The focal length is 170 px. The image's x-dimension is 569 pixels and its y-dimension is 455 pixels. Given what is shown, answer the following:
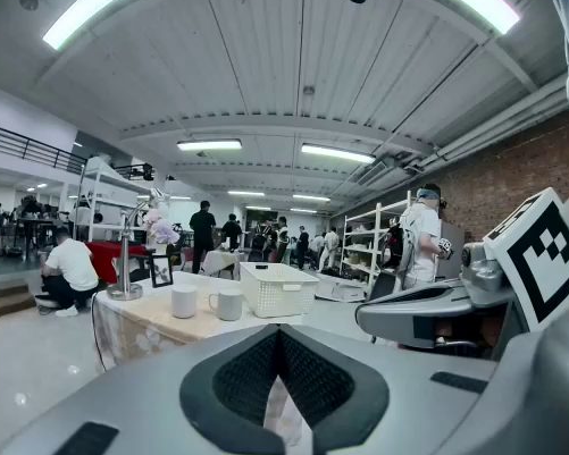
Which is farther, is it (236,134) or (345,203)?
(345,203)

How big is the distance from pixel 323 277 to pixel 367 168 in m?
2.579

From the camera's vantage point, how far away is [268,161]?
159.27 inches

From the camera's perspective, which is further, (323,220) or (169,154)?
(323,220)

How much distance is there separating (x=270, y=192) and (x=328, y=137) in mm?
2652

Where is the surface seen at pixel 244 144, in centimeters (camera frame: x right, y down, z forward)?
(-78.6, -169.2, 326.8)

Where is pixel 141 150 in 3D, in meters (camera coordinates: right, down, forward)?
(-3.219, -1.842, 3.053)

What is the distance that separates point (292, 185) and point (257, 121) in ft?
8.989

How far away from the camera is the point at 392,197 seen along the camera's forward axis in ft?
12.043

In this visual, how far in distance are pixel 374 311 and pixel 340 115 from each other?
280.1cm

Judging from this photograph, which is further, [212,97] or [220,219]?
[220,219]

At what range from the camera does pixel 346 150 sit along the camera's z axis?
2548 mm

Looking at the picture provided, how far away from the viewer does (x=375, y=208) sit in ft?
14.179

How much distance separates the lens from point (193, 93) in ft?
6.107

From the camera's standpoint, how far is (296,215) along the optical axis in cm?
549.5

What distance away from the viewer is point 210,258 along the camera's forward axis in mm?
3248

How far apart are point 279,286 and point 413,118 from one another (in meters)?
2.874

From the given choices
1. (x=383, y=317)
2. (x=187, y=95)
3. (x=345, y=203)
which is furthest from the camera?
(x=345, y=203)

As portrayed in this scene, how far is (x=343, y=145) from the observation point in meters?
3.001

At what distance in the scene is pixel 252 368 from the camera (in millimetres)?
68

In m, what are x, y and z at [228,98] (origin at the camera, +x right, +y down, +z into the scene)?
(-0.740, -1.809, 2.022)

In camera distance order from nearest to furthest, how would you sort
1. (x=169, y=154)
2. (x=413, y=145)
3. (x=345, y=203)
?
(x=413, y=145)
(x=169, y=154)
(x=345, y=203)

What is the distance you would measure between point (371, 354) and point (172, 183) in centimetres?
655.3
